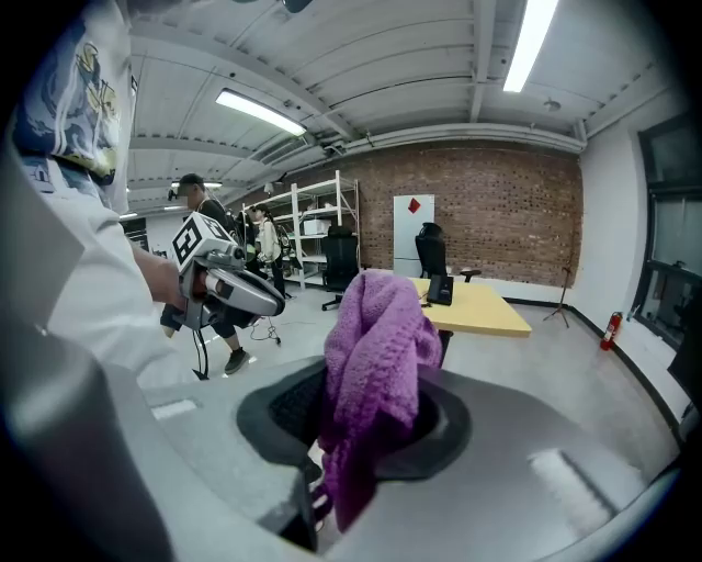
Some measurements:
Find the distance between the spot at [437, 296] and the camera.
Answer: 71.9cm
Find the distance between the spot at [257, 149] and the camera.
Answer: 234.1cm
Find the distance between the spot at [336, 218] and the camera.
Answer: 287.9cm
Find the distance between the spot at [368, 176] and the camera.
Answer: 244.1cm
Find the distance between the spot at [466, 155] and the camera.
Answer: 172.2cm
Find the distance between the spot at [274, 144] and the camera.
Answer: 227.1cm
